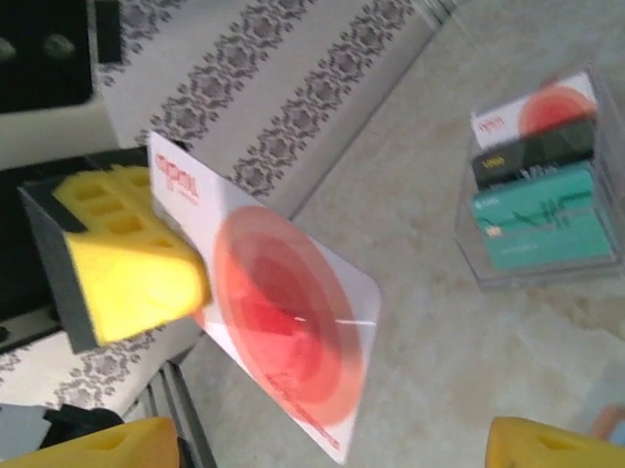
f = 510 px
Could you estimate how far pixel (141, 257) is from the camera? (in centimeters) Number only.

13.5

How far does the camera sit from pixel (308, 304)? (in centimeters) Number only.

10.9

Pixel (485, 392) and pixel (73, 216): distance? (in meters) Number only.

0.266

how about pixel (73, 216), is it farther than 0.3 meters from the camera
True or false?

false

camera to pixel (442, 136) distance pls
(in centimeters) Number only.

57.4

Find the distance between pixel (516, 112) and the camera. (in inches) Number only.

13.9

